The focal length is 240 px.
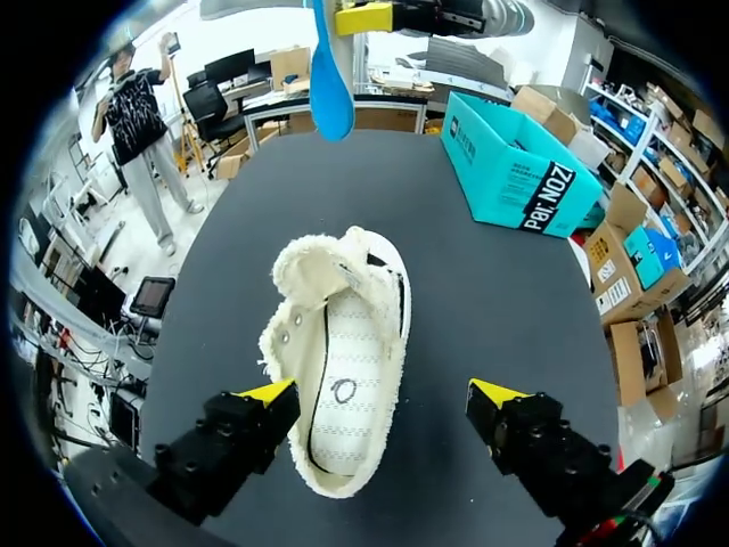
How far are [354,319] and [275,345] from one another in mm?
92

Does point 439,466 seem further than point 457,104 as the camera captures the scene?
No

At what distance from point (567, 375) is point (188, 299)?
1.753 ft

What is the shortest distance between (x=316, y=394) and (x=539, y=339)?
27.5 cm

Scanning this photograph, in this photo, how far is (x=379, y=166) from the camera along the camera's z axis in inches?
16.94

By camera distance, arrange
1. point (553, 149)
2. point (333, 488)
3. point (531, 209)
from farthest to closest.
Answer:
point (553, 149) > point (531, 209) > point (333, 488)

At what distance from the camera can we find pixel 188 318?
0.247 meters

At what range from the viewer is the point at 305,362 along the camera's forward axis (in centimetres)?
18.9

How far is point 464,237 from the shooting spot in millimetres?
339

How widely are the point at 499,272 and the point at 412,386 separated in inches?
7.90

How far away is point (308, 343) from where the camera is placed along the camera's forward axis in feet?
0.629

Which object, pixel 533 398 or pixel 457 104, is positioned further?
pixel 457 104

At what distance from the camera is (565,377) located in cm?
23.1

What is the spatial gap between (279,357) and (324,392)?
2.69 inches

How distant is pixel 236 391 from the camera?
0.686 feet

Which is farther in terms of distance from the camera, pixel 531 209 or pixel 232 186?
pixel 232 186

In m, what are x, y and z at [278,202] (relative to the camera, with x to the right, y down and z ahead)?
(-0.174, -0.151, 0.364)

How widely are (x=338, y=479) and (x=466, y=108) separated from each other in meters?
0.569

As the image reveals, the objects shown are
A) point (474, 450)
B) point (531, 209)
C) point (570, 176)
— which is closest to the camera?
point (474, 450)

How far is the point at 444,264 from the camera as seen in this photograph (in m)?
0.310

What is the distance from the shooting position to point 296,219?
342 mm

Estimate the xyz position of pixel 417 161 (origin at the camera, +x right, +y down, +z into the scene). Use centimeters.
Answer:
(8.0, -27.6, 45.3)

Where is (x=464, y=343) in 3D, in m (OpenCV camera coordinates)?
(0.095, 0.059, 0.254)
